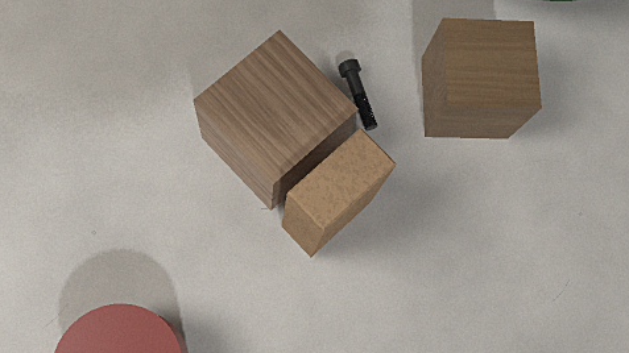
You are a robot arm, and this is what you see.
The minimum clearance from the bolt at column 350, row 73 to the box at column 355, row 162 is 2 cm.
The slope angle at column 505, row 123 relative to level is 90°.
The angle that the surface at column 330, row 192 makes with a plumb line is 90°.
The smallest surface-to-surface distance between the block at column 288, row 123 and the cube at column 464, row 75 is 4 cm.
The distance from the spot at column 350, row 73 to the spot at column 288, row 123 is 6 cm.
